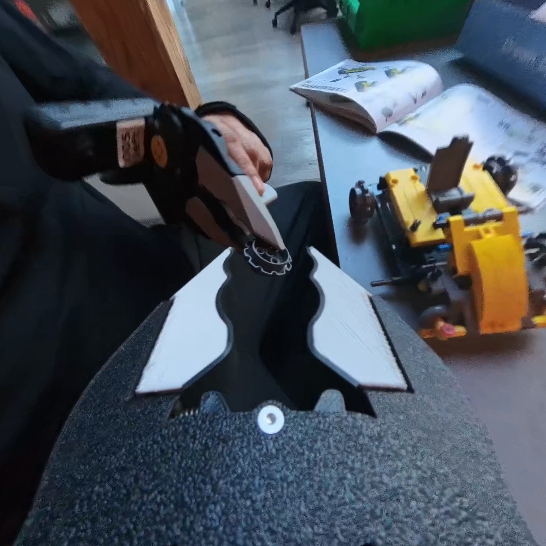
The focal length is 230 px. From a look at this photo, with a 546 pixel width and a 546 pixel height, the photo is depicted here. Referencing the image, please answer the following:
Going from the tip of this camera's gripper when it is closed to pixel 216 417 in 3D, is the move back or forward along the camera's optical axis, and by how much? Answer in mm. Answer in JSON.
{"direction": "back", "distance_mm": 101}

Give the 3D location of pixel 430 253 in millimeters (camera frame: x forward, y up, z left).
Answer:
(172, 14, -119)

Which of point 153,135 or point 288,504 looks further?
point 153,135

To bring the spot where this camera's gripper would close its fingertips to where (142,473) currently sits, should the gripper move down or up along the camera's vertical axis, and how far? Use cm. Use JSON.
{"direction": "down", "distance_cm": 5.2}

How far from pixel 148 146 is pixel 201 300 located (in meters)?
0.195

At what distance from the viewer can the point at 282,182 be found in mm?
1261

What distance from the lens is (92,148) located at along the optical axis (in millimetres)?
166

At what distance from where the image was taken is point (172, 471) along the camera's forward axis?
0.044m

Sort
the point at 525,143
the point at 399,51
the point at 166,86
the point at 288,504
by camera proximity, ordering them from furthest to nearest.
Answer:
the point at 166,86, the point at 399,51, the point at 525,143, the point at 288,504

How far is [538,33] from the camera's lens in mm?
251

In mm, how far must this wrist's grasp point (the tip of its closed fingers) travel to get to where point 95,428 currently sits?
119

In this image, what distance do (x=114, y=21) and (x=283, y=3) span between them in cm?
354.5

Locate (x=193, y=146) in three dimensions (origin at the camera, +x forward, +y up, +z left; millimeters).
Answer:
(184, 101, 64)

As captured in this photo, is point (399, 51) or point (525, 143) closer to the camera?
point (525, 143)

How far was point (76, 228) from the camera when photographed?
0.207 meters

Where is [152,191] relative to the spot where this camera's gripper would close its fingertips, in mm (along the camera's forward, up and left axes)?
(241, 126, 207)

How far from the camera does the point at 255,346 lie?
31.2cm

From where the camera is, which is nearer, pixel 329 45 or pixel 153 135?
pixel 153 135

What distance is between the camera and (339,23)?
0.485m

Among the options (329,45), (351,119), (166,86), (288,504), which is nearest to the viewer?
(288,504)

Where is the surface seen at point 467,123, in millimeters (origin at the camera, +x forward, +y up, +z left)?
(265, 173, -225)

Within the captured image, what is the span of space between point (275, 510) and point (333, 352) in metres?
0.040

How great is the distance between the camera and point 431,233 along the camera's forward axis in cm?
16.9

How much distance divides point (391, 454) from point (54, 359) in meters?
0.209

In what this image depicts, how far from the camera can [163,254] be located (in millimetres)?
301

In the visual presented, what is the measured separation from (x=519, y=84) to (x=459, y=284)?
1.057 ft

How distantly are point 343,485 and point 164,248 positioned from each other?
32.6 centimetres
